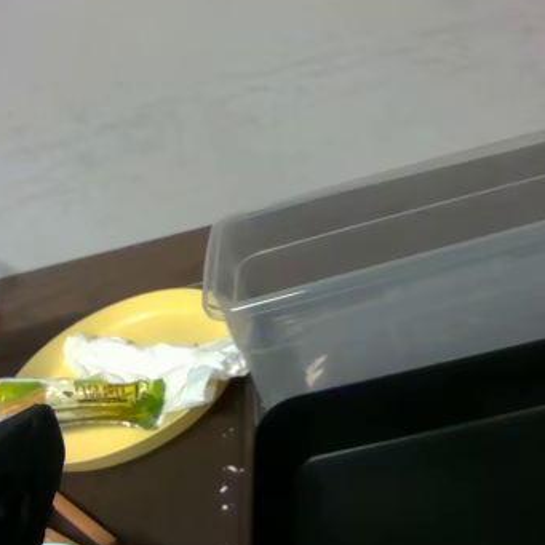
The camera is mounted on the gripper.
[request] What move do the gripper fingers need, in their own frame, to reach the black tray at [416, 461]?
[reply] 5.7 centimetres right, 14.2 centimetres down, 13.9 centimetres forward
